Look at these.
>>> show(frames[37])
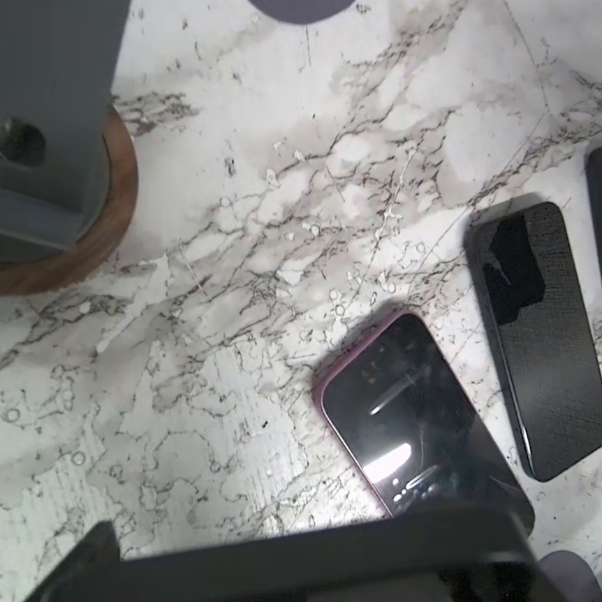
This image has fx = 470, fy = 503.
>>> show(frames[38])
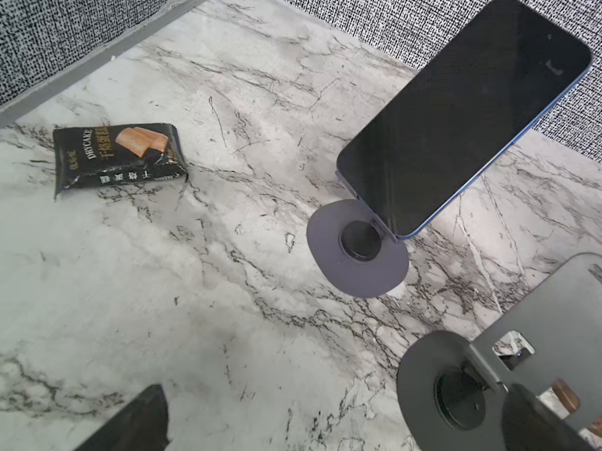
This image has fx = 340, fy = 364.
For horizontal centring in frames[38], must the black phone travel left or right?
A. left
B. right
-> A
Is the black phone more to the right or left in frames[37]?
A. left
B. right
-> B
